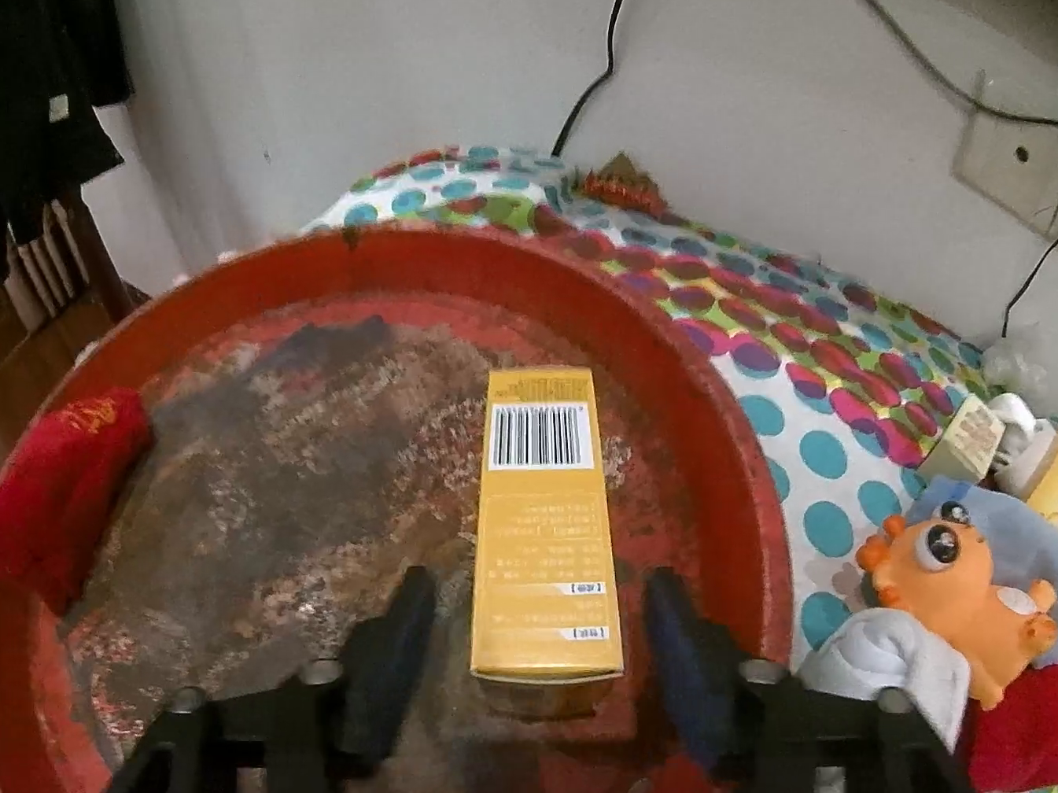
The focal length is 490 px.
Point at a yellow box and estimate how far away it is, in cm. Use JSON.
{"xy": [544, 518], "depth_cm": 10.7}
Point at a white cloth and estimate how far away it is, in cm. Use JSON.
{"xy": [902, 668], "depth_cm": 8.7}
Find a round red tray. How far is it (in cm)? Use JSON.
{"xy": [698, 361], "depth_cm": 16.2}
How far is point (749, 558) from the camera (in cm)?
12.2
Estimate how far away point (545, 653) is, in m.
0.09
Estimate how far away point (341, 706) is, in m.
0.07
